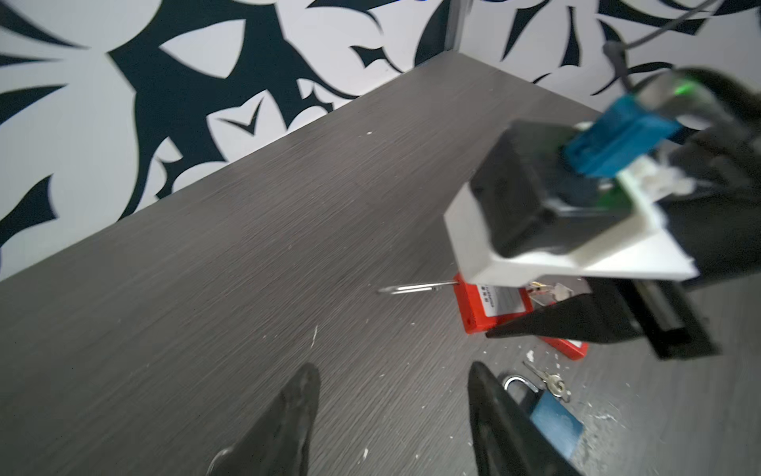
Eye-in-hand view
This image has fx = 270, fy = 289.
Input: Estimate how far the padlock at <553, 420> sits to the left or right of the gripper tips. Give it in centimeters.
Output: Approximately 15.2 centimeters to the right.
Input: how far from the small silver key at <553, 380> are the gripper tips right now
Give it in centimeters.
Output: I estimate 26.9 centimeters.
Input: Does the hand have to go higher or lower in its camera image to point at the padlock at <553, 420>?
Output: Should be down.
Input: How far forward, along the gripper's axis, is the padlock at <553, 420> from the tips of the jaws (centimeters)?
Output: 8.2 centimeters forward.
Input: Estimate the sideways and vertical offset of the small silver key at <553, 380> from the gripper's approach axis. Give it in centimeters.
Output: It's 17.2 centimeters to the right and 17.1 centimeters down in the gripper's frame.
